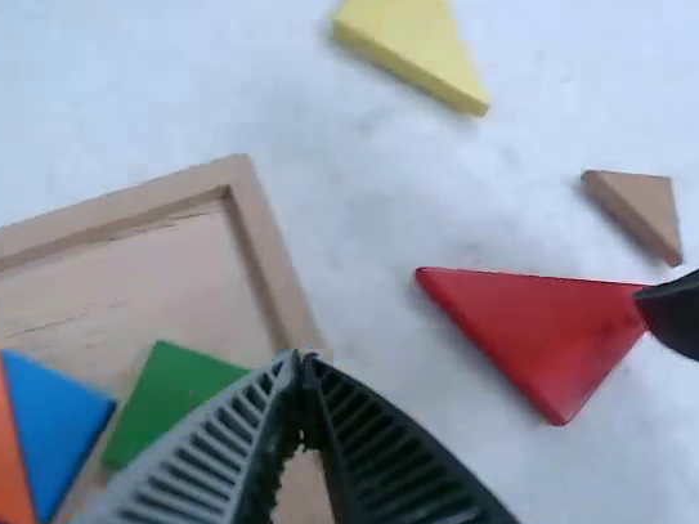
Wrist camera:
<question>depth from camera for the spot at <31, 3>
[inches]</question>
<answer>7.9 inches.</answer>
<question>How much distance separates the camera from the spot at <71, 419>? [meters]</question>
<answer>0.155 meters.</answer>
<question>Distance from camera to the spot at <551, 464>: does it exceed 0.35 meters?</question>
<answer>No.</answer>
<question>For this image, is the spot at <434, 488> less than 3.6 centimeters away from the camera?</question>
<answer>No.</answer>
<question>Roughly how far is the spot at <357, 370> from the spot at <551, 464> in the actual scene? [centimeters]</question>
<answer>6.6 centimeters.</answer>
